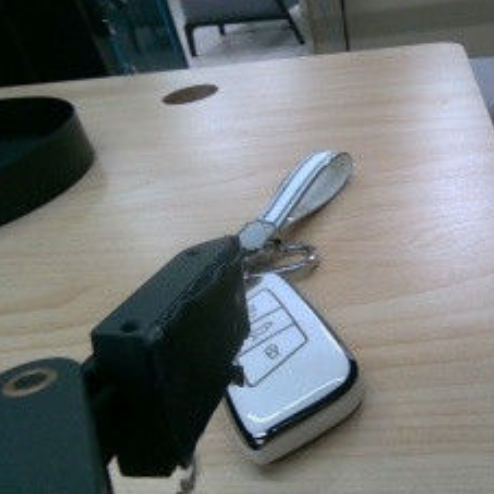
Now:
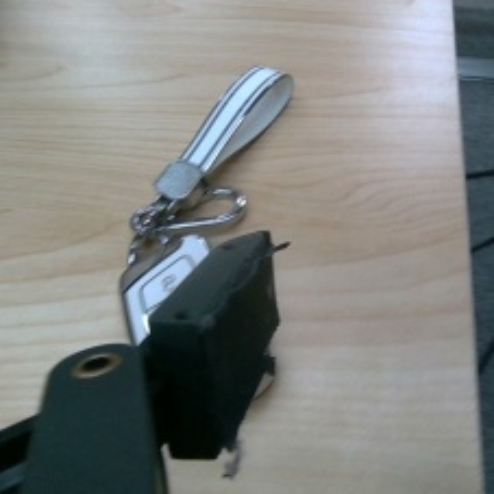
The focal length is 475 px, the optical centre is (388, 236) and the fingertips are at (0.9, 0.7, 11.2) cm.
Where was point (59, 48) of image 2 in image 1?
[148, 170]
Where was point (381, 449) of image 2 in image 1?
out of view
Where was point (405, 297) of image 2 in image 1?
[491, 314]
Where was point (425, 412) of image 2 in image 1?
out of view
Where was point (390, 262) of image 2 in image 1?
[468, 286]
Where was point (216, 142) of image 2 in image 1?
[287, 204]
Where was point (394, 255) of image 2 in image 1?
[471, 281]
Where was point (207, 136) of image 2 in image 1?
[279, 202]
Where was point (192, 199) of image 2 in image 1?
[267, 254]
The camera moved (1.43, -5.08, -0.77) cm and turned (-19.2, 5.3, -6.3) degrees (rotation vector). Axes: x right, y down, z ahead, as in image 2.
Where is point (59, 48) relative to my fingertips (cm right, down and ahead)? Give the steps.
Same point in image 1: (148, 170)
Lens distortion: small
Corrected for the turn = (148, 170) rotated by (19.2, -5.3, 6.3) degrees = (74, -52)
Shift in y = -52 - 48 = -100 px
Pixels from centre = -52 - 236 = -288 px
Depth = (focal length * move down - pixels from centre * move ahead) / shift = (475 * (-5.08) - (-288) * (-0.77)) / (-100) = (-2413 - 221.76) / (-100) = -2634.76 / (-100) = 26.3 cm
Right of the camera: about -18.4 cm
Down from the camera: about -10.5 cm
Offset = (right, down, depth) - fingertips = (-18.4, -10.5, 26.3) - (0.9, 0.7, 11.2) = (-19.3, -11.2, 15.1) cm
Between the fingers? no
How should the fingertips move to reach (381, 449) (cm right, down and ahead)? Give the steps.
Same point in image 1: out of view, so can't triangulate
Estimated depth: about 15.2 cm
Right of the camera = (x - centre x) * depth / focal length = (381 - 388) * 15.2 / 475 = -0.2 cm
Down from the camera = (y - centre y) * depth / focal length = (449 - 236) * 15.2 / 475 = 6.8 cm
Offset = (right, down, depth) - fingertips = (-0.2, 6.8, 15.2) - (0.9, 0.7, 11.2) = (-1.1, 6.1, 4.0) cm
Between the fingers? no
